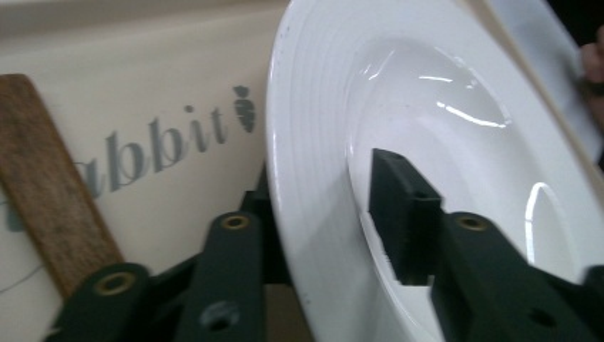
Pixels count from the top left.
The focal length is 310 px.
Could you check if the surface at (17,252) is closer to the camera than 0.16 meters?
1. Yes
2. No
1. Yes

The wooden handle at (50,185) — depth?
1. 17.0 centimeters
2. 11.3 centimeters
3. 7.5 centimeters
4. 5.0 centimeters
3. 7.5 centimeters

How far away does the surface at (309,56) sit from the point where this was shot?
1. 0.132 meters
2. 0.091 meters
2. 0.091 meters

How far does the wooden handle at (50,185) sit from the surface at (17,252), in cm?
1.9 centimeters.

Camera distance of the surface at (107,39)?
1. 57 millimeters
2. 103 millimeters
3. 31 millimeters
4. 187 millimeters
2. 103 millimeters

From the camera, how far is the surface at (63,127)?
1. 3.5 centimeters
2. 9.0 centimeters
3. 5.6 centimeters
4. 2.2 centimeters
2. 9.0 centimeters

